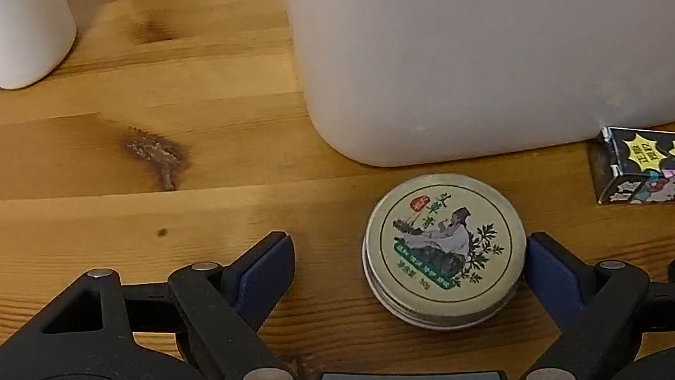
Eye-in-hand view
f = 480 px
To grasp the round tin, what opening width is needed, in mm? Roughly is fine.
=> Something like 47 mm.
